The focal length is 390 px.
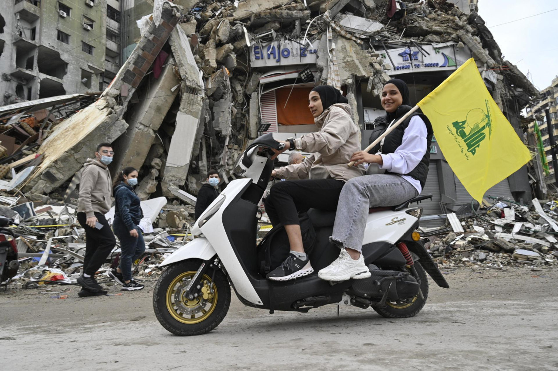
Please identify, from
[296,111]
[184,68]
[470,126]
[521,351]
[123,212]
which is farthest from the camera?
[296,111]

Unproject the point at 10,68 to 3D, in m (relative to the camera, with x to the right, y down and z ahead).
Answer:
(-21.50, -9.36, 31.14)

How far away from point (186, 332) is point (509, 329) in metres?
2.12

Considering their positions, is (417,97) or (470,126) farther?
(417,97)

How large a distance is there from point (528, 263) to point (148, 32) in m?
12.8

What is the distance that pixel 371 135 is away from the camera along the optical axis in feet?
12.3

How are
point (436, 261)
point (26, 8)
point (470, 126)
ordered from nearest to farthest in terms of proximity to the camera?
point (470, 126) < point (436, 261) < point (26, 8)

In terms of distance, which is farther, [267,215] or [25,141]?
[25,141]

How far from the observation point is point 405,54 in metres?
19.1

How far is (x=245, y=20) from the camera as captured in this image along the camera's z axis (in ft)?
61.3

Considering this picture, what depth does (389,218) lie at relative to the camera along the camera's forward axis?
121 inches

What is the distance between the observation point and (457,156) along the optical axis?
3.49m

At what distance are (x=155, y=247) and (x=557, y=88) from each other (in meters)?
84.4

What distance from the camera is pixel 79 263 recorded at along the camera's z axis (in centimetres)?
775

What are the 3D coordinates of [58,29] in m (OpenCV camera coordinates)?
(-19.87, -14.00, 34.97)

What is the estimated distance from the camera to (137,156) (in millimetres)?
12953

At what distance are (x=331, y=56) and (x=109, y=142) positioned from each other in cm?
1078

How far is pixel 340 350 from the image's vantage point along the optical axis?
2.07 metres

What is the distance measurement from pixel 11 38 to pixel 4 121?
21.8 meters

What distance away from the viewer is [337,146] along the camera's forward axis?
2.93 m

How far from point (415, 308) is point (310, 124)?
17.7m

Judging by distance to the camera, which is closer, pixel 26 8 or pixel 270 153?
pixel 270 153

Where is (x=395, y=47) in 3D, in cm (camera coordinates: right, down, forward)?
(587, -696, 1958)
